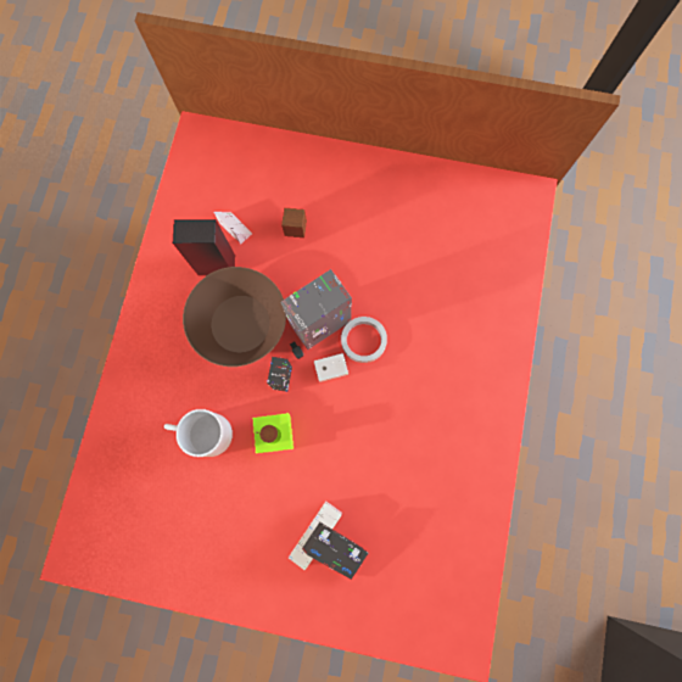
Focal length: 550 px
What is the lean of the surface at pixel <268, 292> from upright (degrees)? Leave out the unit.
32
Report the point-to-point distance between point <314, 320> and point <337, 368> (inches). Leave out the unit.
6.9
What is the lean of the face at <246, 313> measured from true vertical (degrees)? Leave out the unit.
90
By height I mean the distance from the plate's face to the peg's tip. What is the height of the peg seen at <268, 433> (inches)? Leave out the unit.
2.2
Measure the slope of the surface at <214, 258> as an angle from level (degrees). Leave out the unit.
90
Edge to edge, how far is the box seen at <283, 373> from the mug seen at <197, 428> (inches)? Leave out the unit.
4.5
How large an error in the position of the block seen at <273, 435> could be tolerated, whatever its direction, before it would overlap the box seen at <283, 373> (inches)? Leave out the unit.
1.9
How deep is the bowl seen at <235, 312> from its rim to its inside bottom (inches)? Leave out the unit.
2.6
